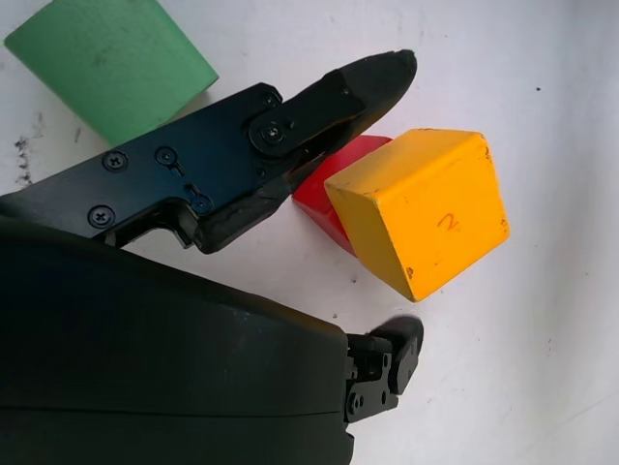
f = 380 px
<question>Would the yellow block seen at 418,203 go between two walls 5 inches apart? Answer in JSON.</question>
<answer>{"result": true}</answer>
